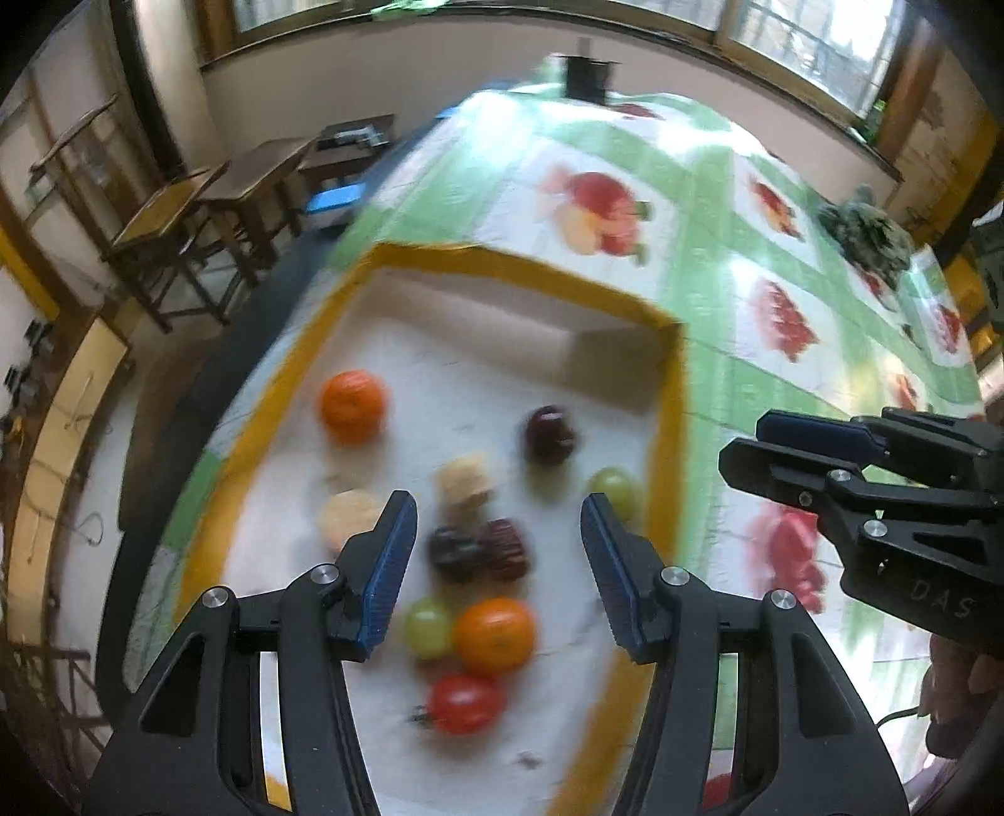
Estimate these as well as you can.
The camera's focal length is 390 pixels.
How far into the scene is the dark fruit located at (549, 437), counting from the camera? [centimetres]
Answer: 18.0
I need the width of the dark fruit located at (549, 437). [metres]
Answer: 0.025
